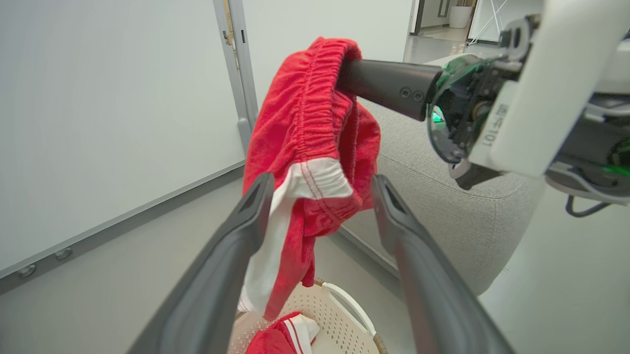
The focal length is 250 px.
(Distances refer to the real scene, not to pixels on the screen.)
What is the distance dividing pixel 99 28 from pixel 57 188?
0.389 meters

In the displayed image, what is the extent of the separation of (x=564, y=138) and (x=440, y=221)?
1.164 feet

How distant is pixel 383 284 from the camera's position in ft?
1.971

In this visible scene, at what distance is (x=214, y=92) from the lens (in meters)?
0.724

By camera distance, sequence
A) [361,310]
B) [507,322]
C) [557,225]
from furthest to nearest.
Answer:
[557,225] → [507,322] → [361,310]

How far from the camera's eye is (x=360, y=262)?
650 mm

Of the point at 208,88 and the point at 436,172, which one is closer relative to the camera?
the point at 436,172

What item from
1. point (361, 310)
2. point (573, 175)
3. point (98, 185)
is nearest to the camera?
point (573, 175)

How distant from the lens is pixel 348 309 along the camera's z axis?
1.450 ft

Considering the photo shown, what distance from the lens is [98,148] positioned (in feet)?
1.917

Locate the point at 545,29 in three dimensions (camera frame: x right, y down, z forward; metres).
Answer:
(0.071, -0.046, 0.069)

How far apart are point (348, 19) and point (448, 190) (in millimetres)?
873

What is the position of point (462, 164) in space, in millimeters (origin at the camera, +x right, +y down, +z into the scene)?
(65, -6, 106)

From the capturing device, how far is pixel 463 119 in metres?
0.100

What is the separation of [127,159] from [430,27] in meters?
5.033

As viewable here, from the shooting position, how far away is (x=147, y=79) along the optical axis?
1.948ft

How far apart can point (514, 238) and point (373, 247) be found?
24.9 cm

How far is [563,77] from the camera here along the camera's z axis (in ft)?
0.230

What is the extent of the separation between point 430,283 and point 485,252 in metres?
0.410

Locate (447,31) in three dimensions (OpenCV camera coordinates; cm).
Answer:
(240.0, -264.1, 422.6)

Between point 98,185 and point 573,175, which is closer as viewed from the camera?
point 573,175

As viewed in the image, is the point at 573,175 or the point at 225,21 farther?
the point at 225,21

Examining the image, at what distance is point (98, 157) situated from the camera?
0.593m
